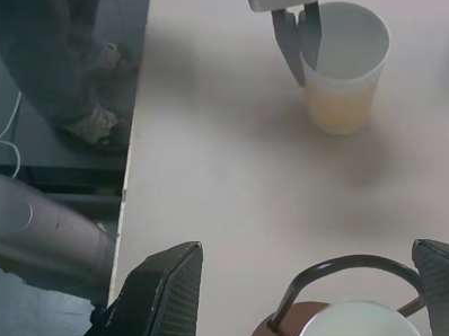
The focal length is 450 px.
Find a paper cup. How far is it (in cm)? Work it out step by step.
Pixel: (341, 85)
Opposite edges: (322, 129), (360, 6)
Apparent size = √((360 − 322)² + (129 − 6)²) = 129 px
True size ≈ 9.8 cm
Distance = focal length × true size / apparent size = 450 × 9.8 / 129 = 34.2 cm
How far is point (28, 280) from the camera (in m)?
0.459
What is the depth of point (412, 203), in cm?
36.1
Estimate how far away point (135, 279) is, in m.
0.078
